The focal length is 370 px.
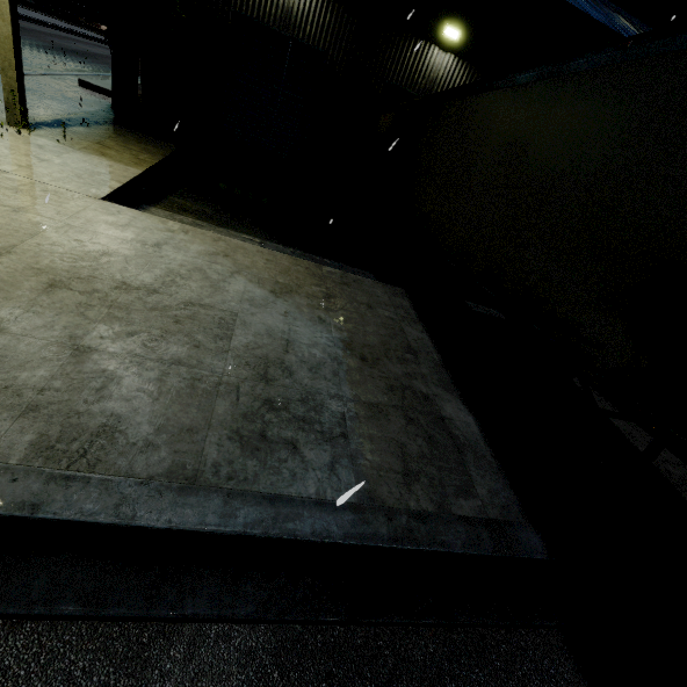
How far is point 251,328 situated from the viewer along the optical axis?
4456mm

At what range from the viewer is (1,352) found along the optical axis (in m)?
2.96

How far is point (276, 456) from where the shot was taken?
303cm

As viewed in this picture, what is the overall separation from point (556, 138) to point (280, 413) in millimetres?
4406

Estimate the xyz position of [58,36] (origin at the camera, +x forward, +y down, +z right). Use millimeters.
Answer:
(28304, -22736, -21217)

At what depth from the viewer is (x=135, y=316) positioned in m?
3.91

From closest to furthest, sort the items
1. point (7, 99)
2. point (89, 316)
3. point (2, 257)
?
point (89, 316) < point (2, 257) < point (7, 99)

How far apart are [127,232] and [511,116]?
5.75 metres

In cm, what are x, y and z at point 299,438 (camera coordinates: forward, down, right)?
(329, 85, -39)

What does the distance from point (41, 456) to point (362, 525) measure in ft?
7.33

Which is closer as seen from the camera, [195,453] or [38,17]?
[195,453]

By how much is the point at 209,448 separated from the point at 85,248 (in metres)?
3.45

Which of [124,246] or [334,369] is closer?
[334,369]

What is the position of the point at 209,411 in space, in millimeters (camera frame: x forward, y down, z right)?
(3186, 595, -1162)

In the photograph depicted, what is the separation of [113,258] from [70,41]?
120ft

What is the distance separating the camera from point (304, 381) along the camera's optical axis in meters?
3.98

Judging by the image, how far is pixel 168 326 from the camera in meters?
3.96

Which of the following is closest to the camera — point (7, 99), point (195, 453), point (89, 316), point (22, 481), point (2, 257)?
point (22, 481)

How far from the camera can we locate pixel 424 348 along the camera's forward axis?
5619 mm

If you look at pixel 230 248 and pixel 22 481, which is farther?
pixel 230 248

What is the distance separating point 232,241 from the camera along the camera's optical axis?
6.49 metres

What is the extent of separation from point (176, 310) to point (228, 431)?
6.13ft

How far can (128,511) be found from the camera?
7.44ft
